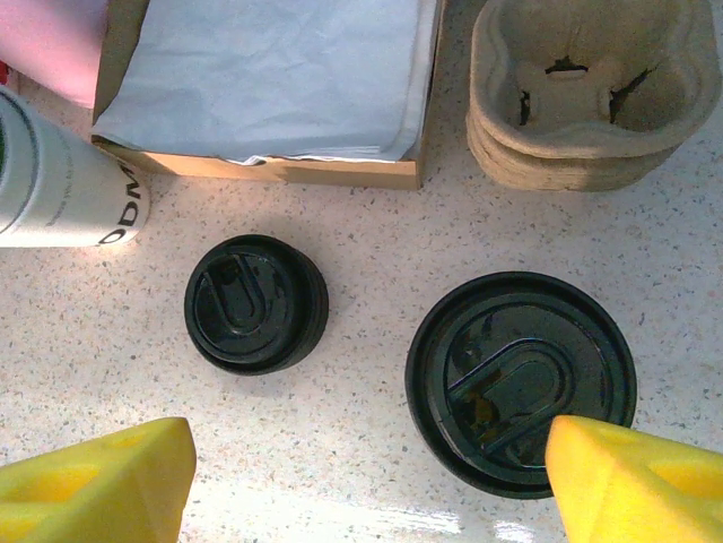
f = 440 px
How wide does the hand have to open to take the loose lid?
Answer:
Roughly 8.8 centimeters.
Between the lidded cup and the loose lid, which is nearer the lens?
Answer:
The lidded cup.
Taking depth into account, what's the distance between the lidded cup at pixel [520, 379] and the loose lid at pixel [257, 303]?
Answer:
Roughly 15.9 centimeters.
